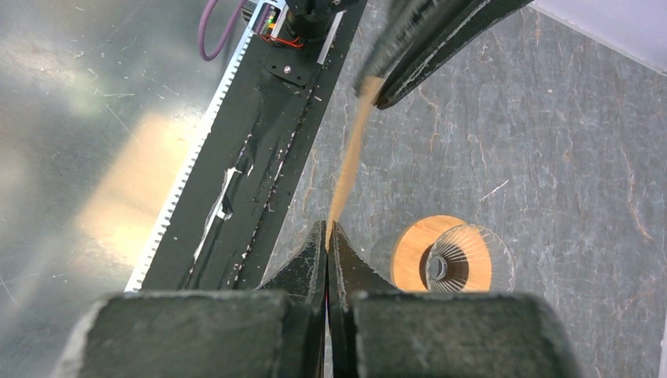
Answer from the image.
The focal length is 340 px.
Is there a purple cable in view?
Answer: Yes, a purple cable curves near the top left of the photo.
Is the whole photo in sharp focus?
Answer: No, the gripper's near parts and the dark part at the top are blurry, while the grey surface is fairly clear.
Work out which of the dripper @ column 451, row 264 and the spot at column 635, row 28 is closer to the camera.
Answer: the dripper @ column 451, row 264
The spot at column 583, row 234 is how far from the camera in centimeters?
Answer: about 59.6 centimetres
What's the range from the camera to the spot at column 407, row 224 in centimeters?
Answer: about 53.0 centimetres
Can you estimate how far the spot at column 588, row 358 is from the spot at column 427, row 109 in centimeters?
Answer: about 49.9 centimetres
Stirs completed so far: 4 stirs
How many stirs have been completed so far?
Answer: So far, 4 stirs have been completed.
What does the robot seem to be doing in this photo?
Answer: It seems to be handling a thin, light brown stick held between the gripper's jaws and another dark gripper-like part.
